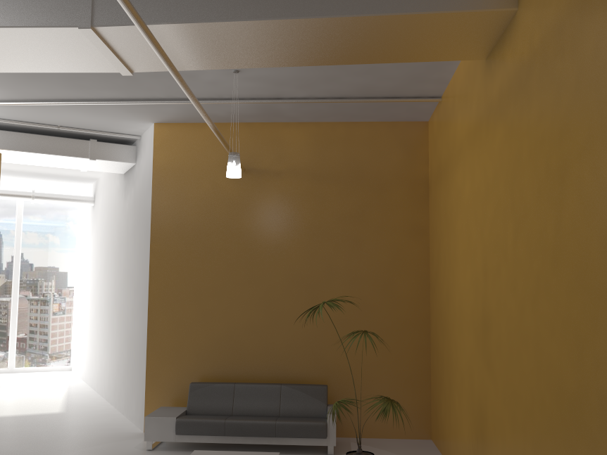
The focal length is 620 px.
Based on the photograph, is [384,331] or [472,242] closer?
[472,242]

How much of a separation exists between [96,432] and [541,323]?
6.83 m

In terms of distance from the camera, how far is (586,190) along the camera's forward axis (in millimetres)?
3398

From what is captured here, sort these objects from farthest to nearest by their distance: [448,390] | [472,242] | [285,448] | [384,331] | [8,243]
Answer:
[8,243]
[384,331]
[285,448]
[448,390]
[472,242]

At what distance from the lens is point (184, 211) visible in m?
9.11

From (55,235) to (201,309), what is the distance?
8719mm

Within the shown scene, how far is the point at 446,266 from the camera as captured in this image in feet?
24.9

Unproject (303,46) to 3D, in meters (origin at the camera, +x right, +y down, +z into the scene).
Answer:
(0.00, -1.53, 5.31)

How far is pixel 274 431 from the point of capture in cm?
764

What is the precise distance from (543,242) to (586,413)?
115 centimetres

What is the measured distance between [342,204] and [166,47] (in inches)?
169

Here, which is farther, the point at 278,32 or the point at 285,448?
the point at 285,448

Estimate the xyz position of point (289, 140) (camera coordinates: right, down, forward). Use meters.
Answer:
(-0.21, -1.28, 9.16)

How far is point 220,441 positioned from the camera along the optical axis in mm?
7707

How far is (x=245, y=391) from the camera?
331 inches

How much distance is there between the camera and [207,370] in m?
8.84

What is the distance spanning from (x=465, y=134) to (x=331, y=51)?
1890mm

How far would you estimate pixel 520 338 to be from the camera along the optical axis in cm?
456

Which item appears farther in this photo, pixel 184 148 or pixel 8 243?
pixel 8 243

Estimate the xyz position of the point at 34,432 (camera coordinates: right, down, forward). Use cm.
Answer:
(-377, 289, 867)

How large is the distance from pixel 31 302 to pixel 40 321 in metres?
0.53

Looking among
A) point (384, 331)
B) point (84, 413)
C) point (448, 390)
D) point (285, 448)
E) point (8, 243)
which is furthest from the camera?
point (8, 243)

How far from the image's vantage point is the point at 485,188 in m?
5.65
